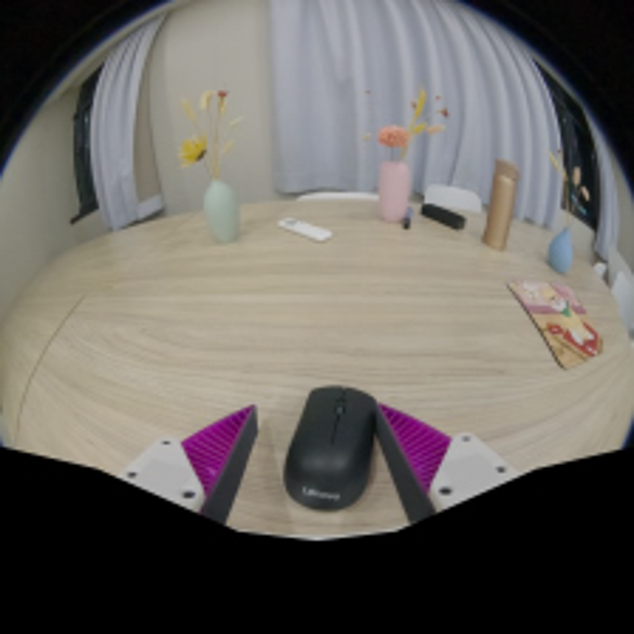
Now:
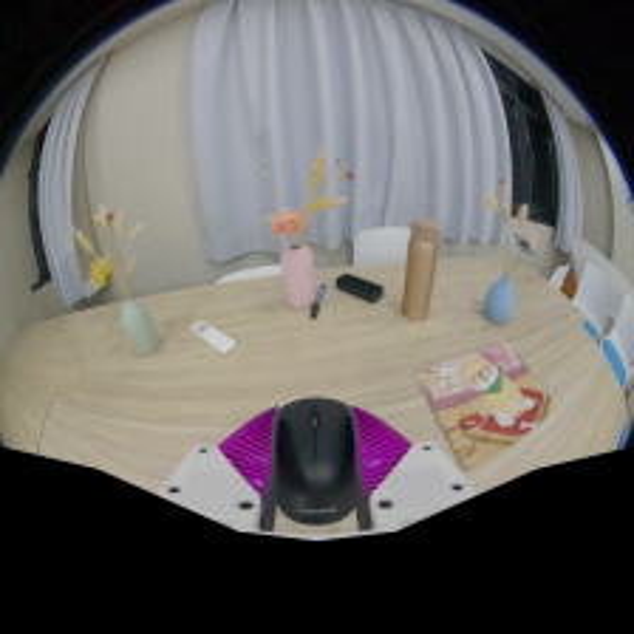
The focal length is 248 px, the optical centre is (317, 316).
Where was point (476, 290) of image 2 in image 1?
[539, 246]
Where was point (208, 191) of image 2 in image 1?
[287, 124]
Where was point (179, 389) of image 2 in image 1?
[267, 265]
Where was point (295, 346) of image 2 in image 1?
[393, 244]
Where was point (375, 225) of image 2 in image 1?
[443, 182]
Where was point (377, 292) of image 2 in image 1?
[460, 222]
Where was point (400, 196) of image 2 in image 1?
[468, 161]
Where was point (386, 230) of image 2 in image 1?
[454, 189]
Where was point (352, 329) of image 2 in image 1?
[443, 242]
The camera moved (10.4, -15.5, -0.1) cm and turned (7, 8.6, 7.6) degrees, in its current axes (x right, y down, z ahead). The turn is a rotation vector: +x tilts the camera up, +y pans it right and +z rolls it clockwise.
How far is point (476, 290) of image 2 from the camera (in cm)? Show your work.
Match in image 1: (539, 246)
Lens distortion: too large to triangulate
Estimated depth ≈ 62.7 cm
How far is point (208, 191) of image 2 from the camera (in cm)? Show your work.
Match in image 1: (287, 124)
Lens distortion: too large to triangulate
Estimated depth ≈ 85.0 cm
